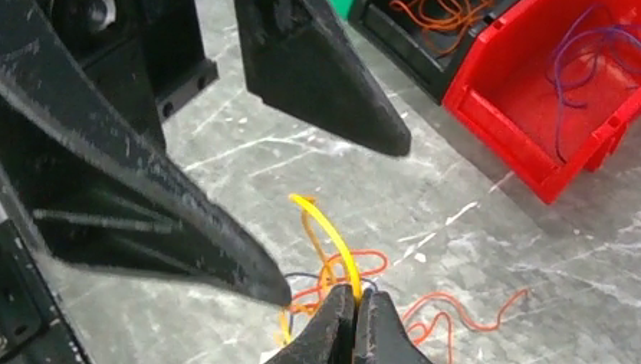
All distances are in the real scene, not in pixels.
How far would I have to move to get from pixel x=108, y=281 to pixel x=193, y=357 in a straight line? A rough figure will do.
10 centimetres
Quick one: depth of pixel x=247, y=335? A rough figure will do.
49 centimetres
Distance of pixel x=193, y=357 from the lens? A rough figure will do.
49 centimetres
farther from camera: pixel x=49, y=190 than pixel x=536, y=89?
no
